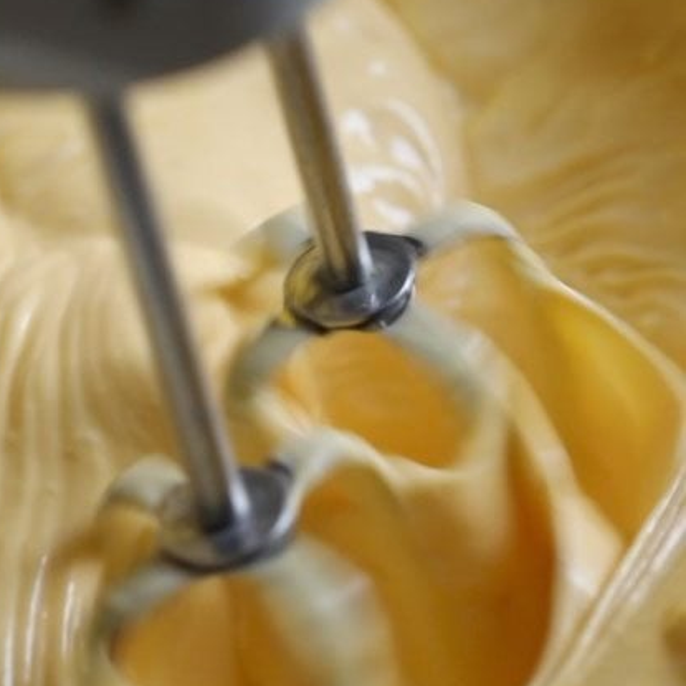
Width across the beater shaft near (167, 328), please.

About 0.7 cm across.

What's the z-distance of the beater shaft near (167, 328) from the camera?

Somewhere near 41.5 cm.

